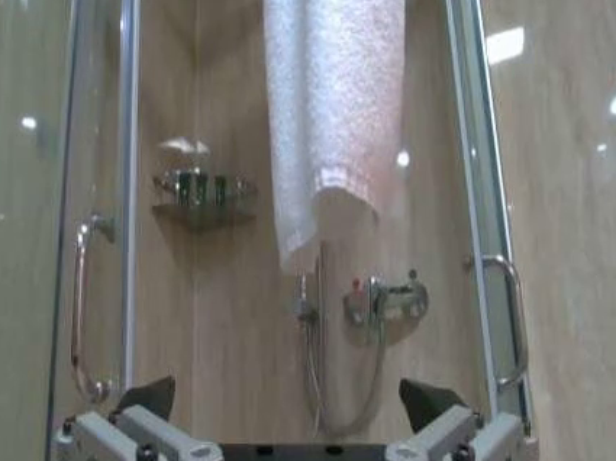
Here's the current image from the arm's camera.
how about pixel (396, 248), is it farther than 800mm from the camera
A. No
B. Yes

B. Yes

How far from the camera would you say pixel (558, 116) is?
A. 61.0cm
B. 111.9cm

B. 111.9cm

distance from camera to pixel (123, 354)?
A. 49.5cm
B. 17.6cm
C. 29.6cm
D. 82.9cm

A. 49.5cm

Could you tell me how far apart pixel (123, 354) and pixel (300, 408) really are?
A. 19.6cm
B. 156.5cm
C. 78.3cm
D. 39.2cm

C. 78.3cm

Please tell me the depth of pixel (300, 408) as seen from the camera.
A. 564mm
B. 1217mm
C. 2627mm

B. 1217mm

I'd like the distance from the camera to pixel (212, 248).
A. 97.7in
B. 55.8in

B. 55.8in

